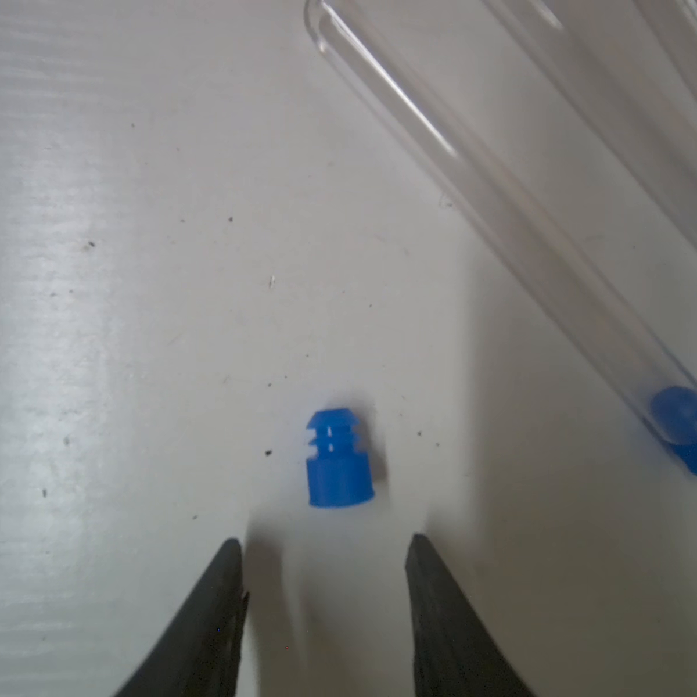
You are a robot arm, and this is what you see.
**Question:** How far must the end effector travel sideways and vertically to aim directly at the test tube at [584, 306]? A rough figure will do.
**Answer:** right 3 in, up 2 in

**Question:** Along the gripper's axis, how far is the test tube at [584, 306] ahead of the jaws? A rough figure will do.
**Answer:** 2 in

**Question:** I want to know how far the blue stopper at [340, 485] is from the camera. A rough figure will do.
**Answer:** 4 in

